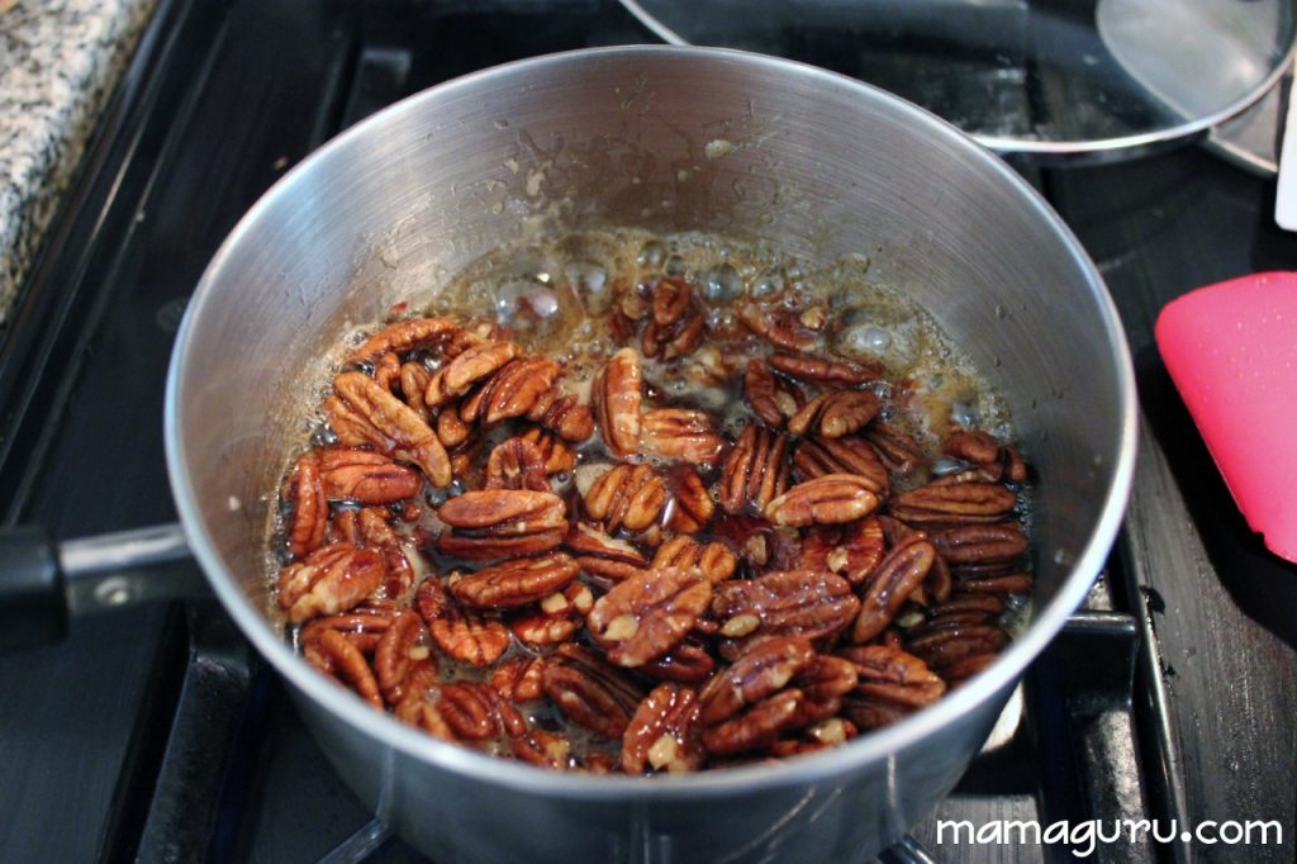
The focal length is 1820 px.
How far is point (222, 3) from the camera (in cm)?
54.3
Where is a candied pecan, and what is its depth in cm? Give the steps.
Location: (785, 604)
Edges: (711, 608), (859, 602)
Size in pixels = sqrt((859 - 711)^2 + (608 - 602)^2) = 148 px
True size ≈ 3.2 cm
Distance from the camera = focal length * true size / size in pixels = 1820 * 3.2 / 148 = 39.4 cm
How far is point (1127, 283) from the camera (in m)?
0.503
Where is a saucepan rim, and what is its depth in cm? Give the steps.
Location: (703, 778)
Edges: (171, 480), (1125, 499)
Size in pixels = sqrt((1125 - 171)^2 + (499 - 480)^2) = 954 px
True size ≈ 17.2 cm
Distance from the camera = focal length * true size / size in pixels = 1820 * 17.2 / 954 = 32.8 cm
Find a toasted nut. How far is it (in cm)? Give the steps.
Location: (823, 502)
Edges: (765, 511), (874, 493)
Size in pixels = sqrt((874 - 765)^2 + (511 - 493)^2) = 110 px
True size ≈ 2.5 cm
Distance from the camera = focal length * true size / size in pixels = 1820 * 2.5 / 110 = 41.4 cm
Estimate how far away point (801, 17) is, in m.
0.540
